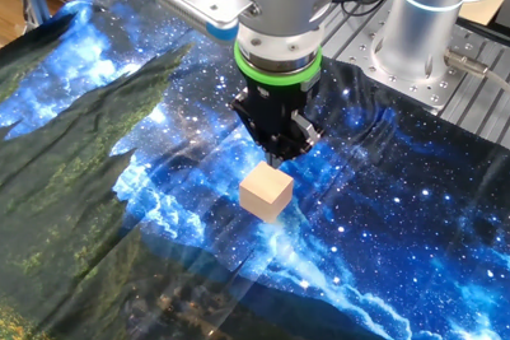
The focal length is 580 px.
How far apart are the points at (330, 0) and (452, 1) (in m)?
0.551
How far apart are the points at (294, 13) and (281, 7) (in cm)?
1.4
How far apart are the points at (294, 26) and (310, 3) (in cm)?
2.6
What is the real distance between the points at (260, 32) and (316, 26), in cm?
5.1
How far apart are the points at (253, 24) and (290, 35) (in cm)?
3.4
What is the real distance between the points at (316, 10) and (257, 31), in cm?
5.5
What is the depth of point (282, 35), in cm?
51.6
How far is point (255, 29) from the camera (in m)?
0.516
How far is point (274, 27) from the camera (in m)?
0.509
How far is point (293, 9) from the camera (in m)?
0.494
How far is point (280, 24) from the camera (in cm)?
50.6
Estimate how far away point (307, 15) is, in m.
0.507
